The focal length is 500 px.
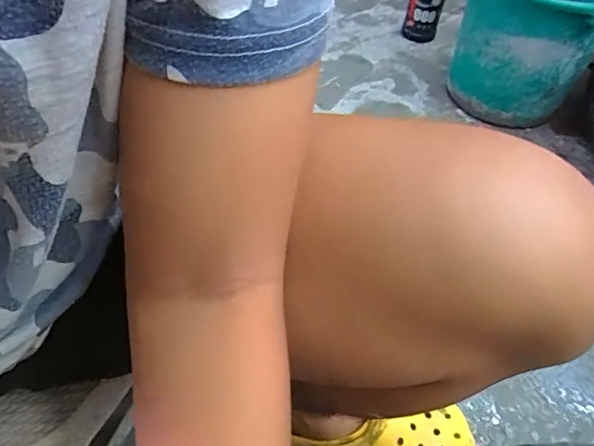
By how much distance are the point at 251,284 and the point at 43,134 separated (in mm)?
96

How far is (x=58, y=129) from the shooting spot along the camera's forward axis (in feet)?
0.570

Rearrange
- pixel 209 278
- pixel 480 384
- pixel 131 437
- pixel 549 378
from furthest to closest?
pixel 549 378 → pixel 131 437 → pixel 480 384 → pixel 209 278

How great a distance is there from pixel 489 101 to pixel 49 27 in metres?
0.884

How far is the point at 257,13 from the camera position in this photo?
164 millimetres

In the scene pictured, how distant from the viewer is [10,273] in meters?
0.224

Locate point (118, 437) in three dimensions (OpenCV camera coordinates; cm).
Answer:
(-19.1, 22.9, 53.3)

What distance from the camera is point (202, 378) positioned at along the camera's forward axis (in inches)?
8.13

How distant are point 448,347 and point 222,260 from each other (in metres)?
0.102

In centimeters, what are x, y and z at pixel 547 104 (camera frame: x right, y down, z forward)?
(41.5, -19.6, 82.3)

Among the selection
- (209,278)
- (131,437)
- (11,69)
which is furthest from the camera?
(131,437)

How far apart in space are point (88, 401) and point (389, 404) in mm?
272

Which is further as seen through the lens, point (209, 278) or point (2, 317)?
point (2, 317)

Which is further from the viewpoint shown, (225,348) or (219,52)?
(225,348)

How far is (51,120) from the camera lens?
171 millimetres

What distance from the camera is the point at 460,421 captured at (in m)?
0.553

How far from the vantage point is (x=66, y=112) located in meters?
0.171

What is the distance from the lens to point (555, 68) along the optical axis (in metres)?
0.842

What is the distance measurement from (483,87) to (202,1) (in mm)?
875

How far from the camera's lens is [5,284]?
0.229 metres

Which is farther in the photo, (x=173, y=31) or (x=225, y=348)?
(x=225, y=348)

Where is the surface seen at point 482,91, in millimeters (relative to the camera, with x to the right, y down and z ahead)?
(345, -244, 923)

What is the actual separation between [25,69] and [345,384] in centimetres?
19.7
